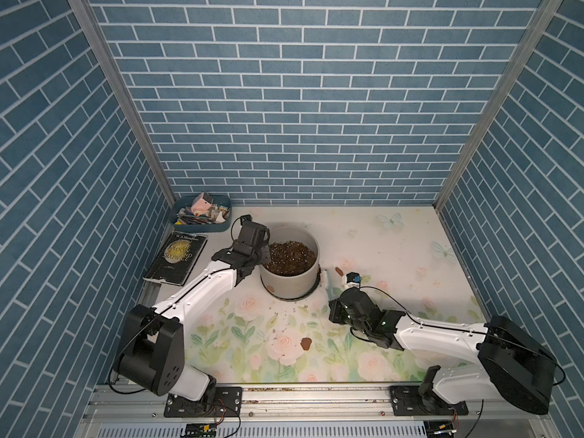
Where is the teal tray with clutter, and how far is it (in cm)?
(201, 212), 113.3 cm
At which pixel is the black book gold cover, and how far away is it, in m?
(173, 265), 1.012 m
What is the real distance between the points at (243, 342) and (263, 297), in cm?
15.7
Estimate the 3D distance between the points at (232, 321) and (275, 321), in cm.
14.1
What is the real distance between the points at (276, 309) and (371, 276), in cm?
36.0
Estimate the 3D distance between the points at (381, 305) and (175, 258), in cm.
76.4
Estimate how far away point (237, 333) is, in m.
0.87
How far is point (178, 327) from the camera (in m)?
0.43
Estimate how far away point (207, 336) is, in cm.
87.1
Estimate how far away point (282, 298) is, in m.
0.92
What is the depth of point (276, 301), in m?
0.94
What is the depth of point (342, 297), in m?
0.70
